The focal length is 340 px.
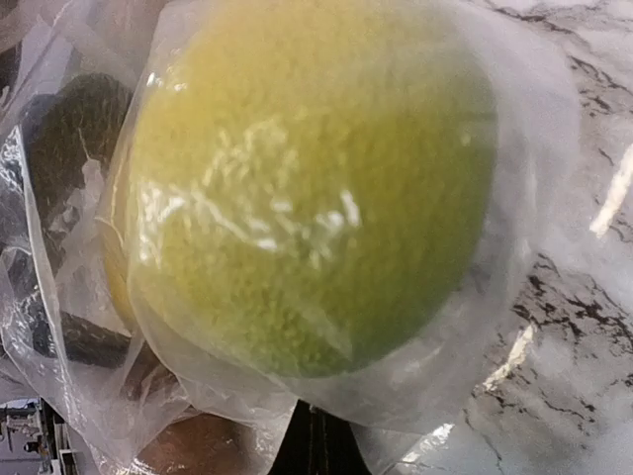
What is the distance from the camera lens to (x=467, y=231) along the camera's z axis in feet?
0.22

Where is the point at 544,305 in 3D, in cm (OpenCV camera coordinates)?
(5.1, 1.5, 6.1)

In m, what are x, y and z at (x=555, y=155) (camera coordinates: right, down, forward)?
(0.056, -0.018, 0.062)

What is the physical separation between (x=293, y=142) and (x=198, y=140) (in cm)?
1.9

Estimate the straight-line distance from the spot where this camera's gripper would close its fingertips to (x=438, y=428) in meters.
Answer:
0.04

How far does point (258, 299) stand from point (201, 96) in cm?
4.2

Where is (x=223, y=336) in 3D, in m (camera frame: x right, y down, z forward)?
(-0.018, 0.022, 0.068)

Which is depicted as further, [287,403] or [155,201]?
[287,403]

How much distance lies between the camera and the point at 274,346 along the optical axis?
0.07 m

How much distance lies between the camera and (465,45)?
0.253ft

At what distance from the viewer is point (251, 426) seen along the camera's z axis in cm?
11.0

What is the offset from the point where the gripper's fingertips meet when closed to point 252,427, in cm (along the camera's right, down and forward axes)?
(-2.2, 1.9, 1.7)

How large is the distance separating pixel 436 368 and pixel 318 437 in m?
0.03

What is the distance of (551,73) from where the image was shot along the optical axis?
2.46 inches

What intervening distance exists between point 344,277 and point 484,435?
5.3 centimetres

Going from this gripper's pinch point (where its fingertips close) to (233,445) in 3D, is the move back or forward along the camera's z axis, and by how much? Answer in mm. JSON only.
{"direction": "forward", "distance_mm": 24}

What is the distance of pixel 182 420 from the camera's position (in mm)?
118

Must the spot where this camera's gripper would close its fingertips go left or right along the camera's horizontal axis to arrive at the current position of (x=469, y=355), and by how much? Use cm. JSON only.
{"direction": "right", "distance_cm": 3.7}

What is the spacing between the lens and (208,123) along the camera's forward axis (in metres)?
0.06

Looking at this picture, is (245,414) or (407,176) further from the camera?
(245,414)

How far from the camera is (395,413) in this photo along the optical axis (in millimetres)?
80

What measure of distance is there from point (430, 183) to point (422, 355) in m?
0.04

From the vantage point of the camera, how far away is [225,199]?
0.06 meters
